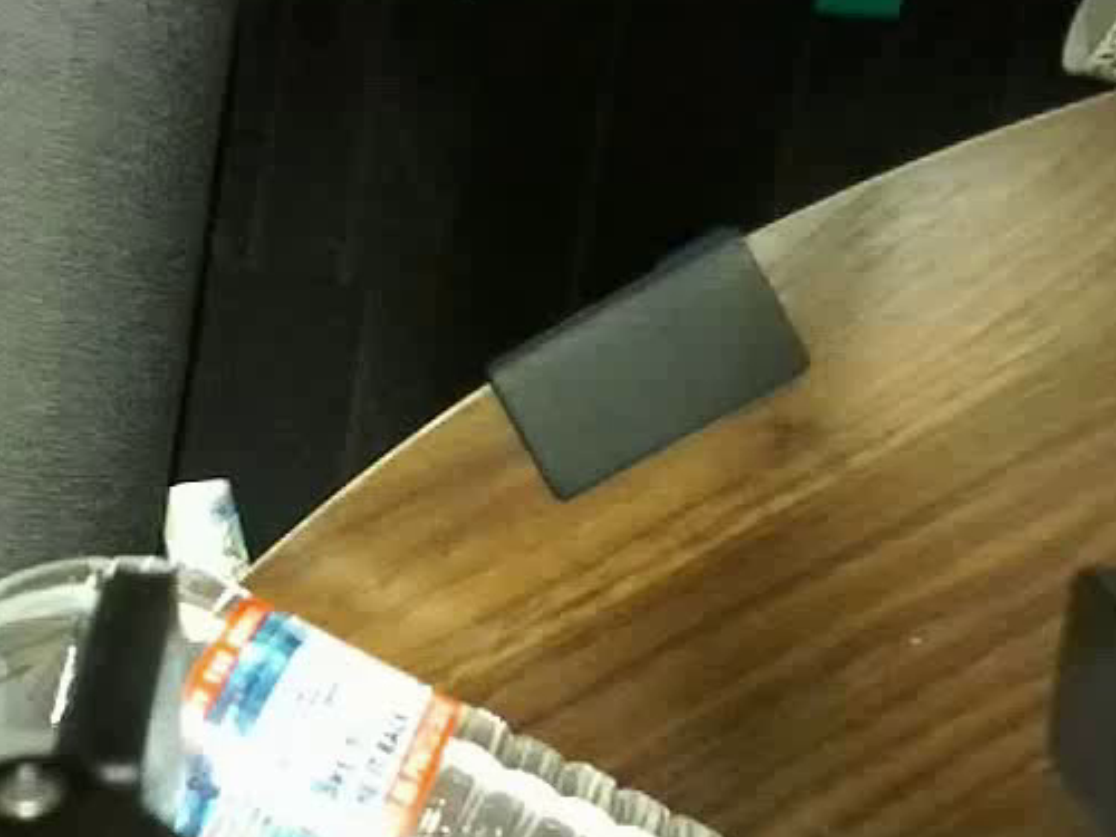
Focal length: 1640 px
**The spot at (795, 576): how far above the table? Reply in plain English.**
The spot at (795, 576) is 0.0 cm above the table.

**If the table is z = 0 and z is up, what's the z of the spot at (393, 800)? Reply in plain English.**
Measured up from the table, the spot at (393, 800) is at 5.7 cm.

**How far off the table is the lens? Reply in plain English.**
The camera is 29.4 cm above the table.

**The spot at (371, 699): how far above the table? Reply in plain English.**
The spot at (371, 699) is 4.5 cm above the table.

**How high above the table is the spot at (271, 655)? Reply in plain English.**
Relative to the table, the height of the spot at (271, 655) is 4.4 cm.

